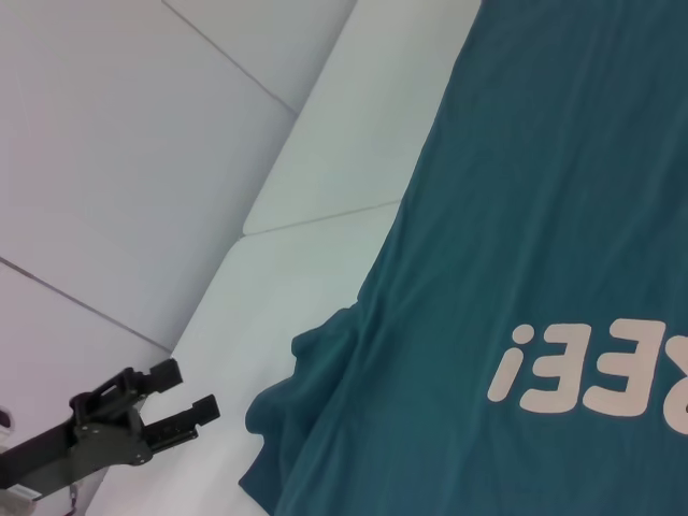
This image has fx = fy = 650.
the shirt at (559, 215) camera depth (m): 0.43
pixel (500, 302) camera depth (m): 0.43
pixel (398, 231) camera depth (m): 0.56
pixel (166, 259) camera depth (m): 0.85
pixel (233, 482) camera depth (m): 0.56
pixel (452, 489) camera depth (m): 0.38
